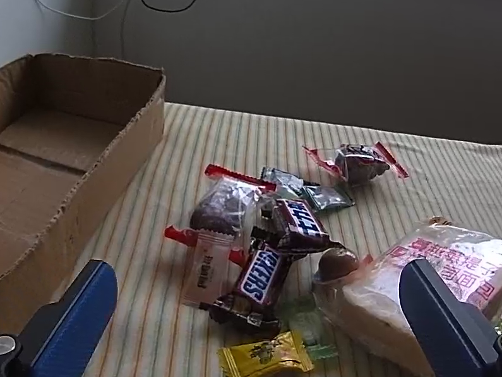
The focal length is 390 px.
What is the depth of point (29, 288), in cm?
16.8
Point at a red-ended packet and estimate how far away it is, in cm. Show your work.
Pixel: (358, 165)
Edge pixels: (355, 145), (357, 185)
Span in pixels = √((357 - 355)² + (185 - 145)²) = 40 px
Real span ≈ 3.5 cm
Distance = focal length · real span / span in pixels = 390 · 3.5 / 40 = 34.1 cm
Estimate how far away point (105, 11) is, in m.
0.708
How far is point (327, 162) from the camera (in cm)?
35.0
